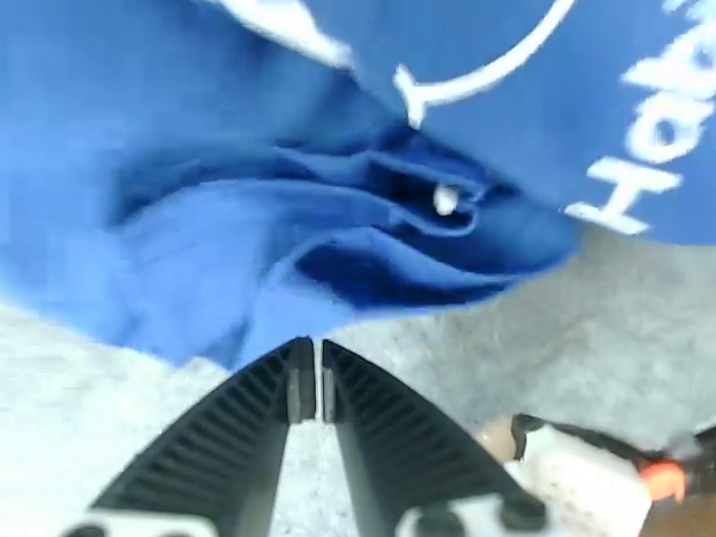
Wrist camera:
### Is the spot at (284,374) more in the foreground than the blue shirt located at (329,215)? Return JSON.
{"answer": true}

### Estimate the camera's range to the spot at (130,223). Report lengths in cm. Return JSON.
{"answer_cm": 15.0}

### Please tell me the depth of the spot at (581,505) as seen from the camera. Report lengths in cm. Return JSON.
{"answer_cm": 22.4}

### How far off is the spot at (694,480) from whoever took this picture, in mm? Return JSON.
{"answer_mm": 243}

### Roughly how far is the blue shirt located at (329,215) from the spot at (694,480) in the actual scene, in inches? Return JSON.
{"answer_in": 8.3}

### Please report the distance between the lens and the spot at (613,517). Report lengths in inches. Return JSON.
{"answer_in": 9.0}

